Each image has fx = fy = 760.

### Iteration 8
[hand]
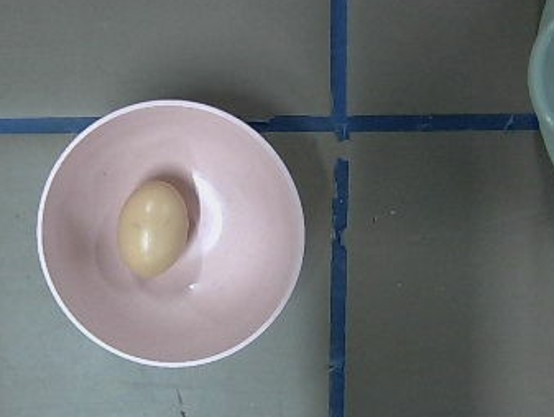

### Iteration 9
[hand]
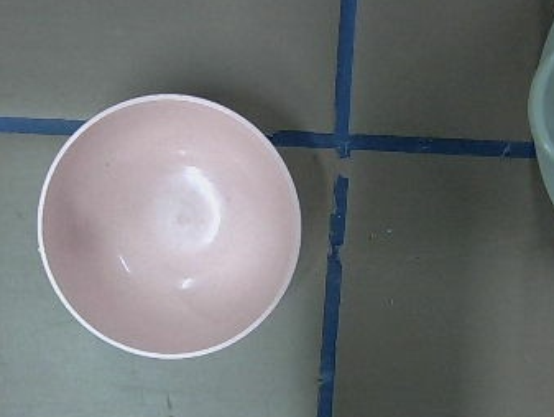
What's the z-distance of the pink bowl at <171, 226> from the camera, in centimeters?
Around 48.3 cm.

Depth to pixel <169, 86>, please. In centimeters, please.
Around 48.6 cm.

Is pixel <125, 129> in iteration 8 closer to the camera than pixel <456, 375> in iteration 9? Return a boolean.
True

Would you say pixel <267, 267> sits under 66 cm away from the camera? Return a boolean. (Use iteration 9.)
True

